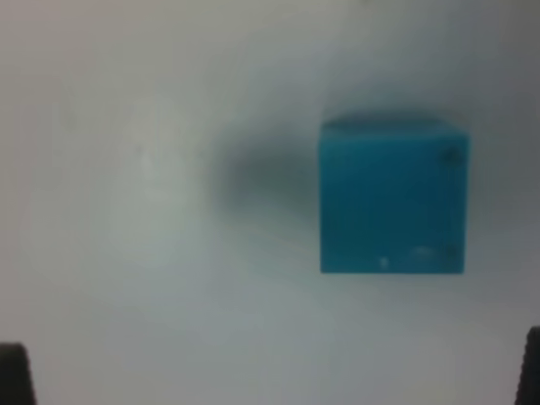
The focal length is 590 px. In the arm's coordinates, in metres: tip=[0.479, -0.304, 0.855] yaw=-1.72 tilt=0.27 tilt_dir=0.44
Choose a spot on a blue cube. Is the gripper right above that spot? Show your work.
Blue cube: at (394, 198)
Going straight down, the gripper lands at: (288, 256)
Offset right in the picture ≈ 0.031 m
Offset up in the picture ≈ 0.026 m
Picture right, in the arm's axes = (cos(yaw), sin(yaw)) = (cos(-1.72), sin(-1.72)) = (-0.149, -0.989)
Picture up, in the arm's axes = (-sin(yaw), cos(yaw)) = (0.989, -0.149)
Move = offset right × picture right + offset up × picture up = 0.031 × (-0.149, -0.989) + 0.026 × (0.989, -0.149) = (0.021, -0.035) m
New position = tip + move = (0.479, -0.304) + (0.021, -0.035) = (0.500, -0.339) m
Length of the move = √(0.021² + (-0.035)²) = 0.041 m
Lined up (within 0.02 m)? 0.041 ≥ 0.02, so no
